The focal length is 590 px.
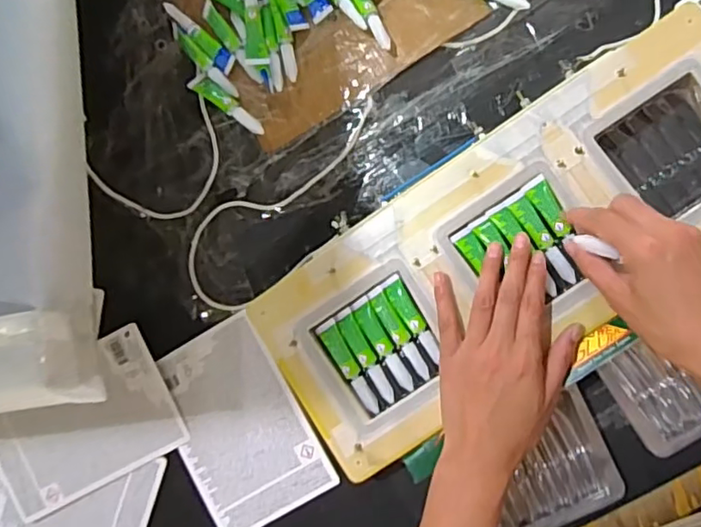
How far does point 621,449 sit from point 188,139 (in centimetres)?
45.4

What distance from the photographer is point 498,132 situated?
1.485 ft

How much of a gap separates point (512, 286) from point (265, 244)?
22.4cm

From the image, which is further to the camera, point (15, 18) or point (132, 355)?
point (132, 355)

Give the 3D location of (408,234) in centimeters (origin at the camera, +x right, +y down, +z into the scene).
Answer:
(4.8, -2.3, 46.3)

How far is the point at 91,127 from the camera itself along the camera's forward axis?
0.573m

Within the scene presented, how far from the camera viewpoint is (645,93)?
0.420 m

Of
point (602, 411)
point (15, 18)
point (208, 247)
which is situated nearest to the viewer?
point (15, 18)

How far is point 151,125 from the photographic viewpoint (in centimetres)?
56.1

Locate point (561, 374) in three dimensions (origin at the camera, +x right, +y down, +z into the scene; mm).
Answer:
(155, 81, 417)

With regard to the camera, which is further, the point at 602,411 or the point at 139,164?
the point at 139,164

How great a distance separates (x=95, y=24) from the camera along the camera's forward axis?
1.885ft

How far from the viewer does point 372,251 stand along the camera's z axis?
0.469m

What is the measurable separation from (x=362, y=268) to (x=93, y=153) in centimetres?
28.1

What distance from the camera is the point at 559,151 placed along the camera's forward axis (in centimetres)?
43.4

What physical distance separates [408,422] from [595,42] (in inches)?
13.63

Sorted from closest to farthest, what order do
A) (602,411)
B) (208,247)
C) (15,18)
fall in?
(15,18), (602,411), (208,247)

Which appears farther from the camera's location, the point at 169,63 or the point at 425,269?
the point at 169,63

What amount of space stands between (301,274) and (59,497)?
30.4cm

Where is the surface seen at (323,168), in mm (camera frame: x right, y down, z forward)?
(-21, -84, 522)

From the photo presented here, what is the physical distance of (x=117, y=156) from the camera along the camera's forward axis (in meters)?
0.570

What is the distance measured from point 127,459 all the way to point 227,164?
274 millimetres

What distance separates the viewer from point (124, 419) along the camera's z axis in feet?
1.829
